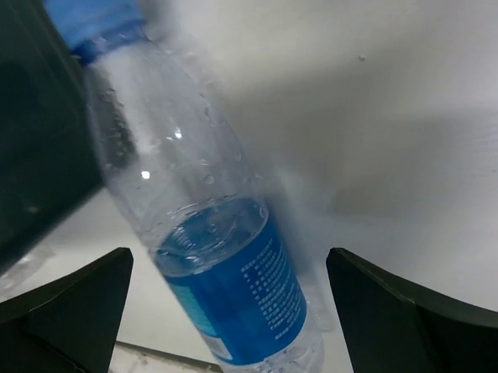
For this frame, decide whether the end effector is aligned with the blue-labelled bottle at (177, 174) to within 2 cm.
Nope
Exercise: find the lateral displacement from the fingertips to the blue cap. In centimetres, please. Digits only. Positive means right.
-5.1
